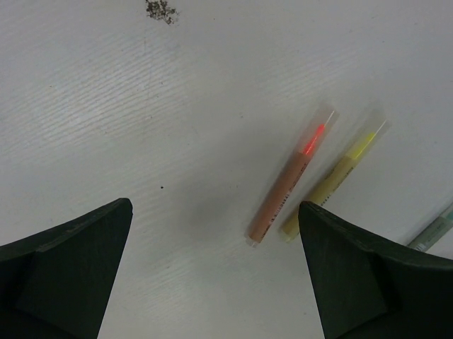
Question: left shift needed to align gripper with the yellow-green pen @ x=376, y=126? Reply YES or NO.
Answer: NO

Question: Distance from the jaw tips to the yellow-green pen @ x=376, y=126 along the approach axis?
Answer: 0.081 m

